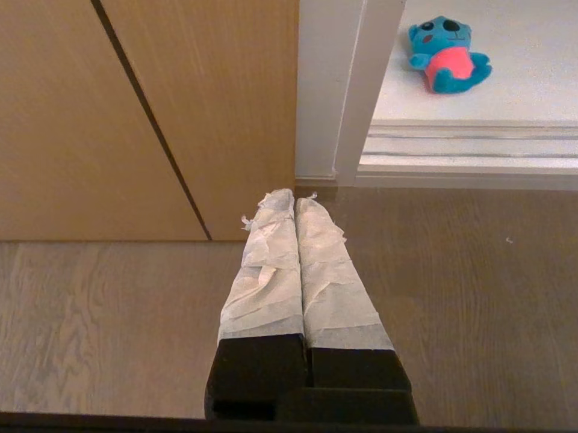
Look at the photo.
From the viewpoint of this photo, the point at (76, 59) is 0.343 m away.
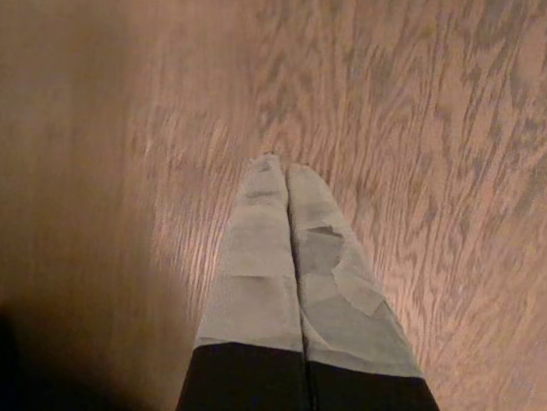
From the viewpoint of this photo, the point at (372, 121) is 0.522 m away.
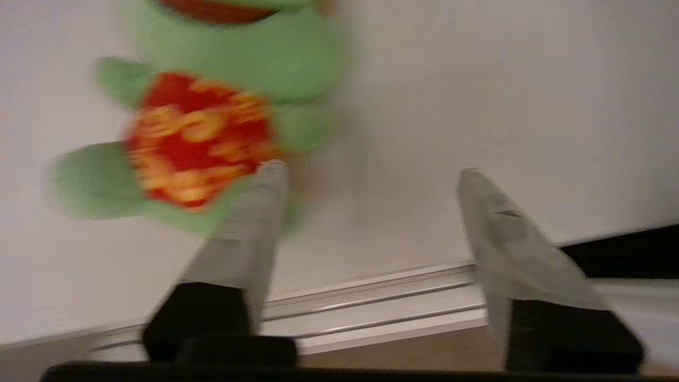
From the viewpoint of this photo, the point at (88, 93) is 0.247 m away.
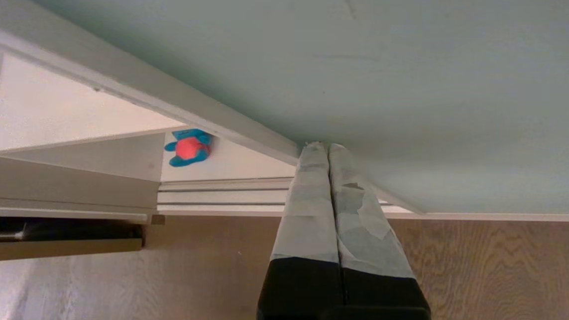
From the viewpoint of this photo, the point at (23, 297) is 1.441 m away.
